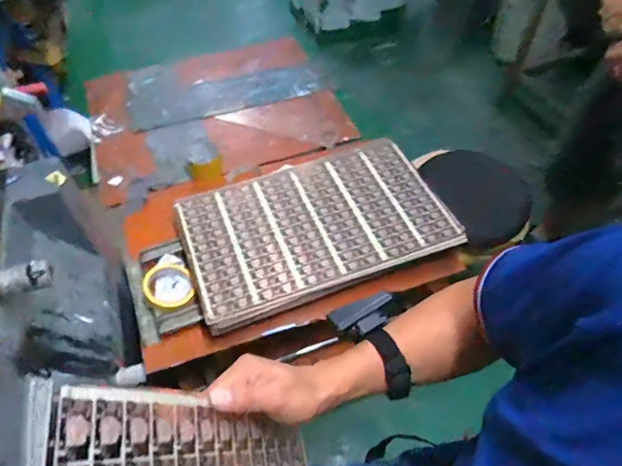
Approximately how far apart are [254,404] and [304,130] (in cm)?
93.3

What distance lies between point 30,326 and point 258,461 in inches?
14.75

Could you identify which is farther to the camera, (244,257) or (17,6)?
(17,6)

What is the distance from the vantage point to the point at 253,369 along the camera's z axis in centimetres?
40.6

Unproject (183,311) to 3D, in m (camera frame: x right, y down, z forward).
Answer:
(-0.244, 0.150, 0.871)

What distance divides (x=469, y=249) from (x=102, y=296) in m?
0.786

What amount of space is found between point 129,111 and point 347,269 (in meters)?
0.818

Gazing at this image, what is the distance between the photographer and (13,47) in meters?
1.674

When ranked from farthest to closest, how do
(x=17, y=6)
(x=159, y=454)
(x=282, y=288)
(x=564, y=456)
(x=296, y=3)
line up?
1. (x=296, y=3)
2. (x=17, y=6)
3. (x=282, y=288)
4. (x=564, y=456)
5. (x=159, y=454)

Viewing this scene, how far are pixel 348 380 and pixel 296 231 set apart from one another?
19.54 inches

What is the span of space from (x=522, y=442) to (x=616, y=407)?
112 mm

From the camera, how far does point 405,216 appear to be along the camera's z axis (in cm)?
93.7

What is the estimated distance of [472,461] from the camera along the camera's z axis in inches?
21.93

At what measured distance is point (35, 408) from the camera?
545 millimetres

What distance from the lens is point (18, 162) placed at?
3.944ft

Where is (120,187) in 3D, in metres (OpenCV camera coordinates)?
(-0.451, -0.108, 1.078)

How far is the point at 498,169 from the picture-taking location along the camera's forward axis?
1173 millimetres

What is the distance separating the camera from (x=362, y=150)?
1.057 meters

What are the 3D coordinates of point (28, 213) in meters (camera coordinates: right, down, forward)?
(-0.424, -0.029, 0.681)

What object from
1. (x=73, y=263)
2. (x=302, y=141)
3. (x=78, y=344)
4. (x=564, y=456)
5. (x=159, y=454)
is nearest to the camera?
(x=159, y=454)

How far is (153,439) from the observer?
12.51 inches

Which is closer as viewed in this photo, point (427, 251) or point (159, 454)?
point (159, 454)

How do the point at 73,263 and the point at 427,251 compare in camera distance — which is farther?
the point at 427,251
